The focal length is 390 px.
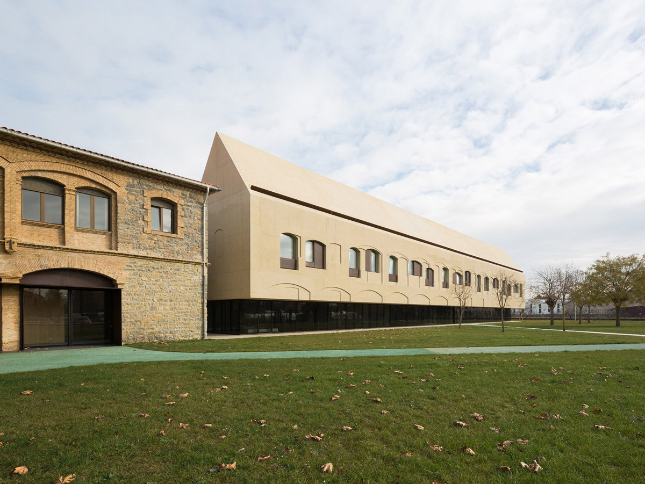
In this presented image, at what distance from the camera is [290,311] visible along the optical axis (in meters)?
27.4

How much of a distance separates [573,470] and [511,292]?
62.8 meters

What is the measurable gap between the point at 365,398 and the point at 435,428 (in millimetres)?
1749

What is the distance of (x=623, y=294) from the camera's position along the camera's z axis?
43.8 m

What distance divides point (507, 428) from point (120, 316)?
16916 mm

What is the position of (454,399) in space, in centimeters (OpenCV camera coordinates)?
(243, 289, 717)

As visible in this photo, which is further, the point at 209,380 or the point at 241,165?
the point at 241,165

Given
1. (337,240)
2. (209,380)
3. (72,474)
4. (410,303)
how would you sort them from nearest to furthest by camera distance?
(72,474), (209,380), (337,240), (410,303)

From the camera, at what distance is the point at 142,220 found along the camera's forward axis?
1895 centimetres

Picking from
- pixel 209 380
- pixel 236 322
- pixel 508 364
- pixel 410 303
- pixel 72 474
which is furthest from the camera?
pixel 410 303

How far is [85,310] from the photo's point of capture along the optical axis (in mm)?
17484

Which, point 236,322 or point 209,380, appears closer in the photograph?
point 209,380

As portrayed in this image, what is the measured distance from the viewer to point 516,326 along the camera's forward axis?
4072 centimetres

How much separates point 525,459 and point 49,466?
5549 millimetres

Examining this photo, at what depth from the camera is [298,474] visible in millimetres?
4320

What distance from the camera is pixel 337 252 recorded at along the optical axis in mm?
30391

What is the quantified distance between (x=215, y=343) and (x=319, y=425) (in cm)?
1359

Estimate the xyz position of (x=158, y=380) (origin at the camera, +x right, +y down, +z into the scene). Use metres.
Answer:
(-3.72, 3.15, 8.89)

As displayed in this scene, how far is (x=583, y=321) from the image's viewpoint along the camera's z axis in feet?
193

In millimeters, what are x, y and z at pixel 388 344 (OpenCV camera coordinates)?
(2944, 4590, 17500)

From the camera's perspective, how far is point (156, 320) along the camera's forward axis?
18969 millimetres

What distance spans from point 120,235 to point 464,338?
17.8m
